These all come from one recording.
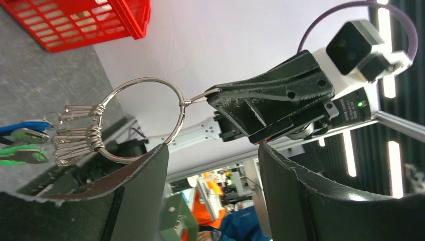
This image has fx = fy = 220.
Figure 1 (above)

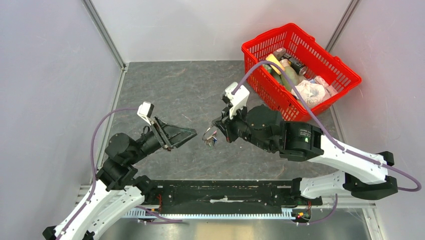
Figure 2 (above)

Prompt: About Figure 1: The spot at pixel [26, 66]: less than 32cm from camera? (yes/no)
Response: no

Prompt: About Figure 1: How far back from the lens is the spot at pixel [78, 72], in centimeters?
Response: 61.0cm

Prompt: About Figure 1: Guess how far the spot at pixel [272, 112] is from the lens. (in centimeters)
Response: 23.2cm

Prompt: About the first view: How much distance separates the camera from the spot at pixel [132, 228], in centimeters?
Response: 8.3cm

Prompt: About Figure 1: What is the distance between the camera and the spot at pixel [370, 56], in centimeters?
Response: 20.3cm

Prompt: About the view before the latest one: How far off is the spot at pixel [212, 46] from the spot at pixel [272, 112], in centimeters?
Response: 60.9cm

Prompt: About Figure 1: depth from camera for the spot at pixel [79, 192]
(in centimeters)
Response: 7.0cm

